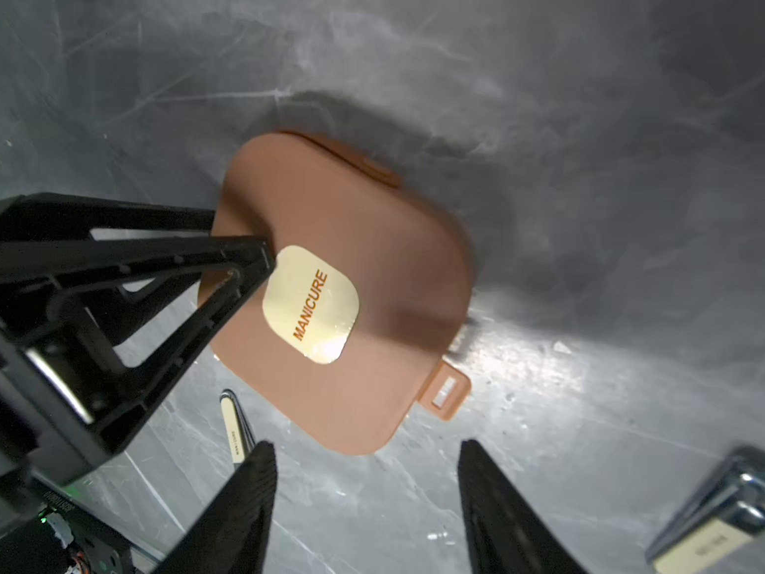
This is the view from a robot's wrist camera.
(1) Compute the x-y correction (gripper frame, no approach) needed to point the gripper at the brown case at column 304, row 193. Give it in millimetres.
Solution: Left by 18 millimetres and up by 57 millimetres.
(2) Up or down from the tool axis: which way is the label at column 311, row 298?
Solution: Up.
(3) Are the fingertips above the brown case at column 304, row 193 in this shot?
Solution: No.
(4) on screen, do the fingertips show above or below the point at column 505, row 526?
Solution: Above.
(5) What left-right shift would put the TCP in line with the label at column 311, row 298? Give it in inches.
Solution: Left by 0.6 inches.
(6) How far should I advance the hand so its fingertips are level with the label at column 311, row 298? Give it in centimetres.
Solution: 5.0 centimetres.
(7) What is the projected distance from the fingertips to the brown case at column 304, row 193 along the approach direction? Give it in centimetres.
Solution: 5.9 centimetres.
